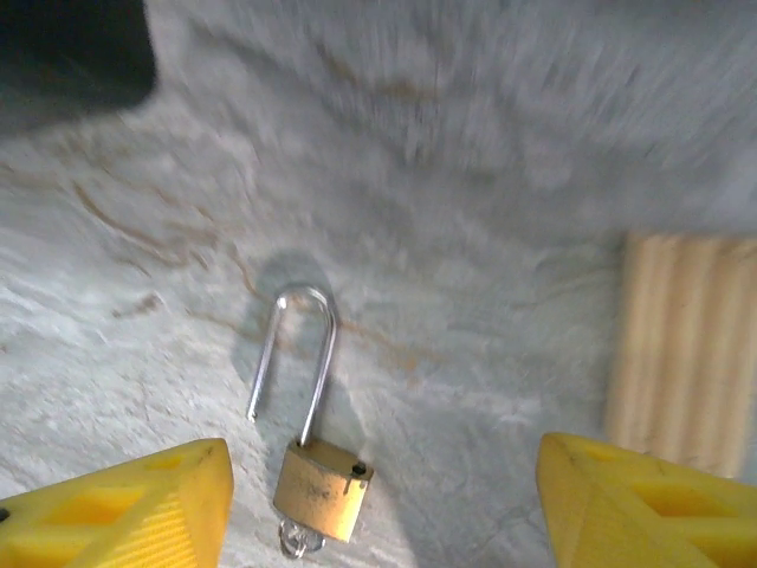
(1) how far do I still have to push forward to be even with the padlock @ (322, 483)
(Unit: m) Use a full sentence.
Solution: In the gripper's forward direction, the gap from the tips to the padlock @ (322, 483) measures 0.04 metres.
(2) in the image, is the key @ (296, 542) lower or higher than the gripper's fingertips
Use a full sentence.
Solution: The key @ (296, 542) is lower in the image.
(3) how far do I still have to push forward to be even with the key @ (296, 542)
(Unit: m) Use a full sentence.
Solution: In the gripper's forward direction, the gap from the tips to the key @ (296, 542) measures 0.04 metres.
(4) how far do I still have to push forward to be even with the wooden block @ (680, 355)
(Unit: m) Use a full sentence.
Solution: In the gripper's forward direction, the gap from the tips to the wooden block @ (680, 355) measures 0.03 metres.
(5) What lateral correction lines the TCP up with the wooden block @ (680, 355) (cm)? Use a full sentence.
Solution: Relative to the jaws, the side-to-side position of the wooden block @ (680, 355) is 8 centimetres right.
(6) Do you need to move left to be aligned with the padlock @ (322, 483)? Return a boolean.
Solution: True
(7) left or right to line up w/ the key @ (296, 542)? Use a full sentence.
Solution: Relative to my fingers, the key @ (296, 542) is on my left.
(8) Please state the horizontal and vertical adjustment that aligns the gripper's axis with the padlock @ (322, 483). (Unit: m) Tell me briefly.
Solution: Move 0.02 metres left and 0.05 metres down.
